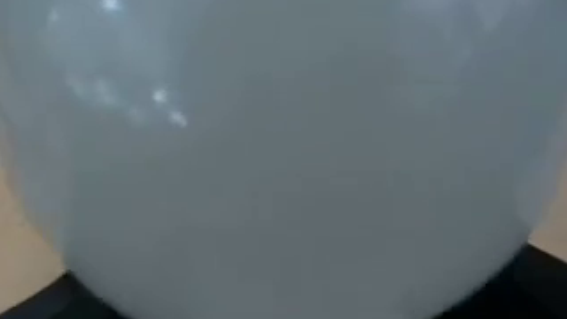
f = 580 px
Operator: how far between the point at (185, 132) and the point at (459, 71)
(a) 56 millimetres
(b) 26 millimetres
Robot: b
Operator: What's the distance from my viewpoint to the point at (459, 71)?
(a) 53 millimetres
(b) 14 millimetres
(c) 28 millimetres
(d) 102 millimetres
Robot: a
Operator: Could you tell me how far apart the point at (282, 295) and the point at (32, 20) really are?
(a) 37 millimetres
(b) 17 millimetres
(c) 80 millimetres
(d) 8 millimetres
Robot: a
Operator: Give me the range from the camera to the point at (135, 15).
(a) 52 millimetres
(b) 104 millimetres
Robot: a
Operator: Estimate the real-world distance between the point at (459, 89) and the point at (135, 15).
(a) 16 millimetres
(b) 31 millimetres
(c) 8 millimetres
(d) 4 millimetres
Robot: b
